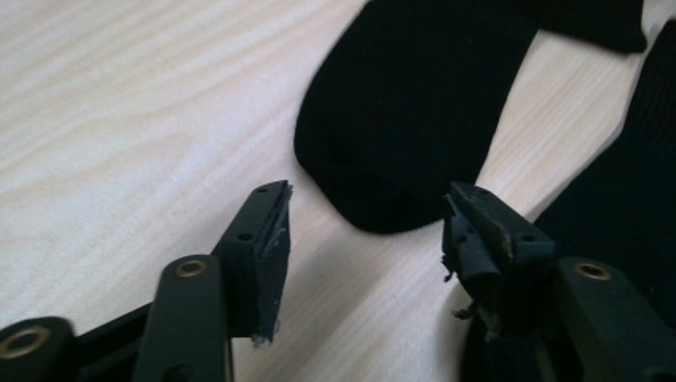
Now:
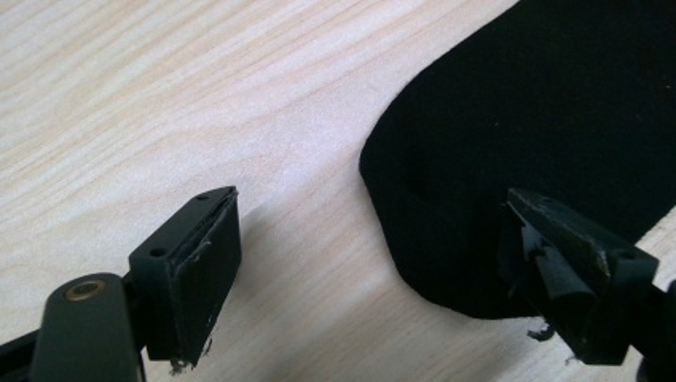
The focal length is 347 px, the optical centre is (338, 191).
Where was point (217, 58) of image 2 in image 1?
[131, 59]
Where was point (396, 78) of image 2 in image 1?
[283, 74]
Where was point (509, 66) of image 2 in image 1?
[368, 64]
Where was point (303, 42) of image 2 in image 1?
[206, 46]
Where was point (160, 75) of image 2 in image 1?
[77, 73]
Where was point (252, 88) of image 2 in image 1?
[164, 83]
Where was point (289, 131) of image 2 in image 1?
[198, 116]
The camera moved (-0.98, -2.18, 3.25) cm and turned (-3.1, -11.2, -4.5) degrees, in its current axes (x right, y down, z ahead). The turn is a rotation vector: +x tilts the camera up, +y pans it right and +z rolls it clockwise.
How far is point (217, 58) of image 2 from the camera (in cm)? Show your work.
In image 1: (131, 59)
Lens distortion: small
Corrected for the turn = (131, 59) rotated by (3.1, 11.2, 4.5) degrees = (221, 37)
Shift in y = 37 - 58 = -21 px
Pixels from centre = 37 - 191 = -154 px
Depth = (focal length * move down - pixels from centre * move ahead) / shift = (347 * (-2.18) - (-154) * 3.25) / (-21) = (-756.46 - (-500.5)) / (-21) = -255.96 / (-21) = 12.2 cm
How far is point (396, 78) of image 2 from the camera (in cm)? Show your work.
In image 1: (283, 74)
Lens distortion: small
Corrected for the turn = (283, 74) rotated by (3.1, 11.2, 4.5) degrees = (361, 52)
Shift in x = 361 - 396 = -35 px
Pixels from centre = 361 - 338 = 23 px
Depth = (focal length * move right - pixels from centre * move ahead) / shift = (347 * (-0.98) - 23 * 3.25) / (-35) = (-340.06 - 74.75) / (-35) = -414.81 / (-35) = 11.9 cm
